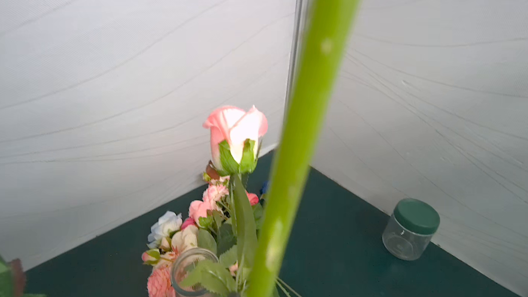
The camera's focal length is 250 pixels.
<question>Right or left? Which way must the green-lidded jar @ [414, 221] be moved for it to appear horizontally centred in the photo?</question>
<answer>left</answer>
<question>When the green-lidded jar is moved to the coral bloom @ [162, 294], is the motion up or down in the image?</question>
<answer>down</answer>
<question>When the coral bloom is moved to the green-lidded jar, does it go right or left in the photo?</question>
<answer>right</answer>
